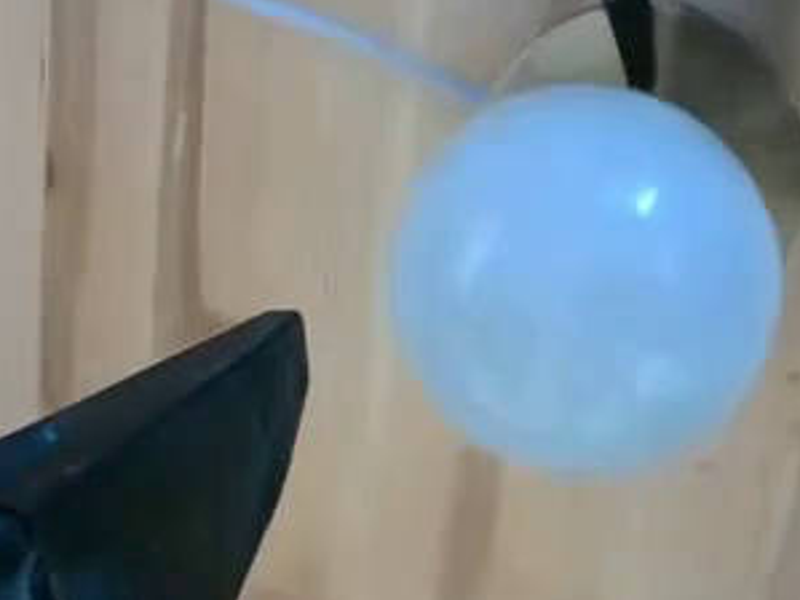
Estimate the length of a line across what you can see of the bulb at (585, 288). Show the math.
Actual size ≈ 5.8 cm
Edges: (585, 87), (585, 472)
Size in pixels = 472 - 87 = 385 px
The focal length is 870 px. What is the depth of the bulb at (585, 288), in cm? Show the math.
Distance from the camera = focal length × actual size / size in pixels = 870 × 5.8 / 385 = 13.1 cm
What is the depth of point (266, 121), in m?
0.283
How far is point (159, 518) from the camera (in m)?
0.075
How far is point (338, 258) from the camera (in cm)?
28.8
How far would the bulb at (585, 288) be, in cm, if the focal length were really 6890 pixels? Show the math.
Distance from the camera = focal length × actual size / size in pixels = 6890 × 5.8 / 385 = 103.8 cm
